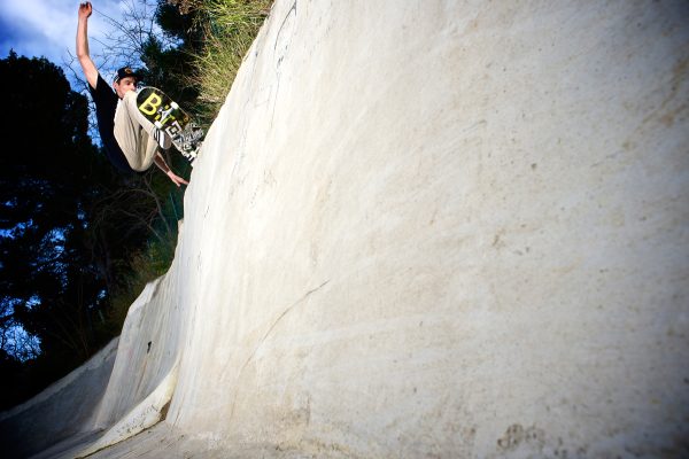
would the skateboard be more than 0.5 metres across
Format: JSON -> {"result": false}
